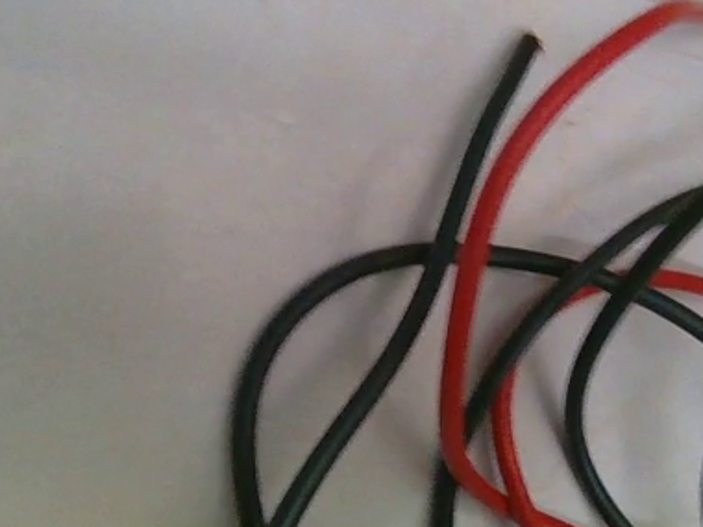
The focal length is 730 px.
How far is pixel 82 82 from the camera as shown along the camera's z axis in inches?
3.41

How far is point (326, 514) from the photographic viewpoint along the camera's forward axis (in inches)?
3.82

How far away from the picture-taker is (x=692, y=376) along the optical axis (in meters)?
0.123

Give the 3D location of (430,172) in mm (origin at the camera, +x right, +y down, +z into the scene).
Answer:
(11, -13, 104)

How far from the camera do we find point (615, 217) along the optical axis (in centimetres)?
11.7

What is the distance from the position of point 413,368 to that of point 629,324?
0.041 meters

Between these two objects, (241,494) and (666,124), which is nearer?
(241,494)

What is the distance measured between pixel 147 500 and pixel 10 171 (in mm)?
42

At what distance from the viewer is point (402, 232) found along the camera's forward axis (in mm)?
102

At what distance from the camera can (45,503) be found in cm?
8.4

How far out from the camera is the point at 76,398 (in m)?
0.086

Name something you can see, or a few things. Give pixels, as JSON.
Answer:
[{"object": "cables", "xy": [463, 293]}]

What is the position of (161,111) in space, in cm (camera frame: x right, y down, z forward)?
(-2.3, -1.8, 9.0)

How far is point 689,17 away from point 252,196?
0.273 feet

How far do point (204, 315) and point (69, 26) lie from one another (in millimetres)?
37

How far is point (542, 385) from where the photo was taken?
11.1 cm
